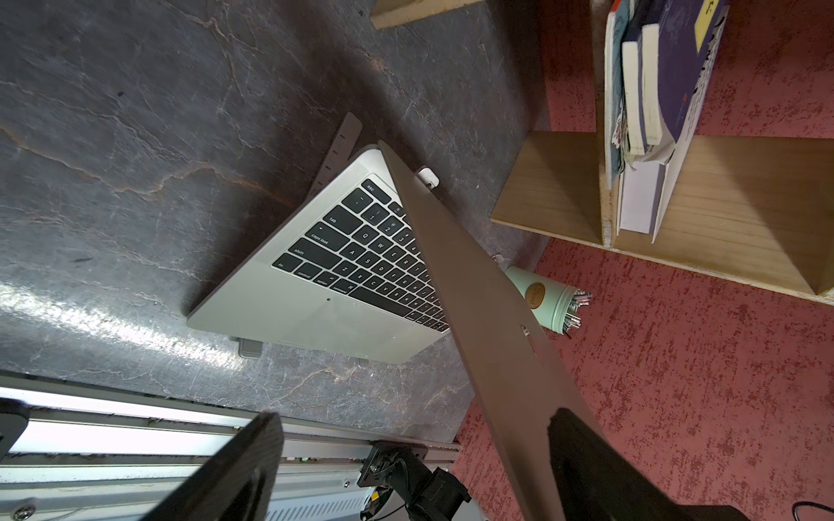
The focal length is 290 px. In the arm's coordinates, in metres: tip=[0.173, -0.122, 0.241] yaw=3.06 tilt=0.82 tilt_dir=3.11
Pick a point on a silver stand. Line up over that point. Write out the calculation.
Silver stand: pixel (345, 139)
Spot straight below the gripper: (414, 423)
Gap right in the image ≈ 0.138 m (measured parallel to the ground, though from here the point appears left of the landing spot)
Gap up in the image ≈ 0.064 m
Image right, in the arm's axes = (cos(yaw), sin(yaw)) = (cos(3.06), sin(3.06)) = (-0.997, 0.082)
Image up, in the arm's axes = (-sin(yaw), cos(yaw)) = (-0.082, -0.997)
Move = gap right × image right + gap up × image up = 0.138 × (-0.997, 0.082) + 0.064 × (-0.082, -0.997) = (-0.143, -0.052) m
Goal = tip + move = (0.173, -0.122) + (-0.143, -0.052) = (0.030, -0.174) m
Length of the move = √((-0.143)² + (-0.052)²) = 0.152 m
Lined up before moving (within 0.02 m)? 0.152 ≥ 0.02, so no
